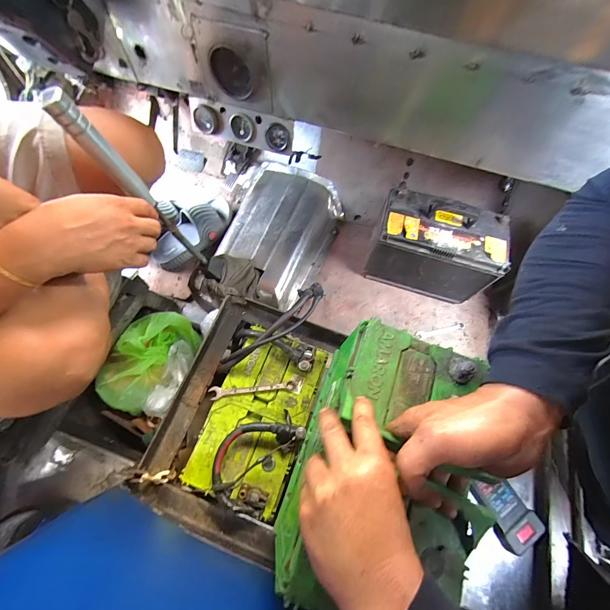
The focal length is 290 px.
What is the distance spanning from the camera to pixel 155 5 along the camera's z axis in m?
0.450

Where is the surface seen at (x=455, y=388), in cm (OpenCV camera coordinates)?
(18.1, 10.0, 34.5)

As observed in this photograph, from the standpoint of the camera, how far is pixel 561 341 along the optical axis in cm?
23.4

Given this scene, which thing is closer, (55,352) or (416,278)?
(55,352)

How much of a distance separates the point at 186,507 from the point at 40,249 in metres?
0.429

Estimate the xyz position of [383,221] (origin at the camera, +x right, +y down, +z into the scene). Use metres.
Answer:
(0.189, -0.200, 0.695)

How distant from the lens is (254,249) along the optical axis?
791 millimetres

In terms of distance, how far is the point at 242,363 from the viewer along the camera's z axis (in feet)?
1.804

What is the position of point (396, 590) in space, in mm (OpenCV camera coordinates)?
(60, 188, 189)

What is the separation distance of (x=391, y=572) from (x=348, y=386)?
165mm

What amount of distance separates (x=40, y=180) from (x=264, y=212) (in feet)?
1.577

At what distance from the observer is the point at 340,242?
88.9 cm

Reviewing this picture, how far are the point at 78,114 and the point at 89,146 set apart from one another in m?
0.038

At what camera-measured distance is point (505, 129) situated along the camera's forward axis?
1.572 ft

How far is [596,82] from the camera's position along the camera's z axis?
390 millimetres

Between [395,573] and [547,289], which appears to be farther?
[547,289]

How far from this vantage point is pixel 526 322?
0.258m

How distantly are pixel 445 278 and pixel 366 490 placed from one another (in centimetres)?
65.1

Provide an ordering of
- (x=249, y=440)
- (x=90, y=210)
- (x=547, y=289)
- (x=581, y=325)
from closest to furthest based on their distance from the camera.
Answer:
(x=581, y=325), (x=547, y=289), (x=90, y=210), (x=249, y=440)

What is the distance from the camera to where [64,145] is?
1.337 feet

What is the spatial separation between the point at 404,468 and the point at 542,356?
5.64 inches

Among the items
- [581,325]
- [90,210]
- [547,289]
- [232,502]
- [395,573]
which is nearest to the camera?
[395,573]

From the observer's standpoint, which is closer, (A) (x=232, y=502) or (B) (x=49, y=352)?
(B) (x=49, y=352)
